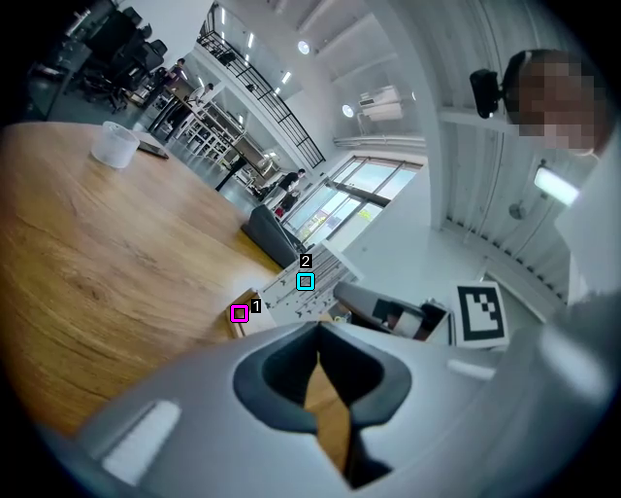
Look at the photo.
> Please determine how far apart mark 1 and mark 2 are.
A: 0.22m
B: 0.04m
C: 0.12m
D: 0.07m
C: 0.12m
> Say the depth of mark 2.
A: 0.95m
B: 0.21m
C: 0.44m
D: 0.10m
B: 0.21m
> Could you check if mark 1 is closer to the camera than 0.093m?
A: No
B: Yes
A: No
